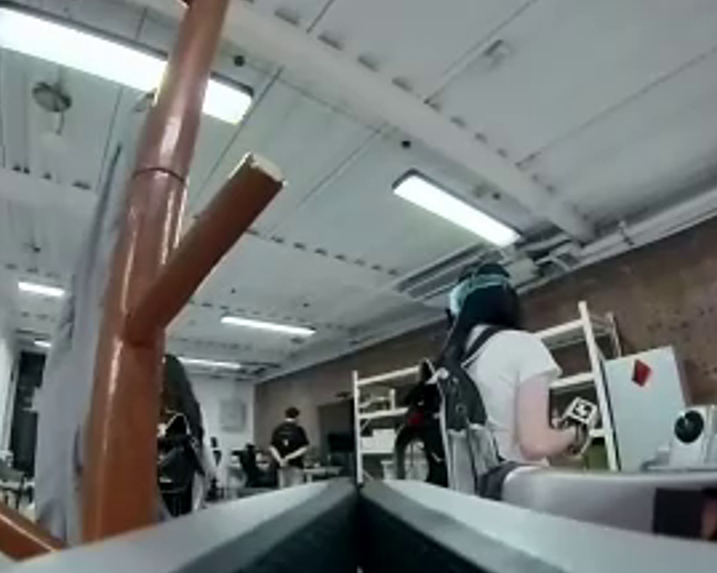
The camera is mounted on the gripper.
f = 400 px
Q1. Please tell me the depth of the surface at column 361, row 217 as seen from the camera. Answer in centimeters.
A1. 336.8 cm.

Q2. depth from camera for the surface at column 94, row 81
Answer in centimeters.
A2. 184.9 cm.

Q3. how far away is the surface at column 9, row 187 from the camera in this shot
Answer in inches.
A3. 94.6 in.

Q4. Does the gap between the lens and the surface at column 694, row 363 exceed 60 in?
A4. Yes.

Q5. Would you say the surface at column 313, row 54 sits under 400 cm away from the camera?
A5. Yes.

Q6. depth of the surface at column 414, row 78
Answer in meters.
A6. 2.064 m.

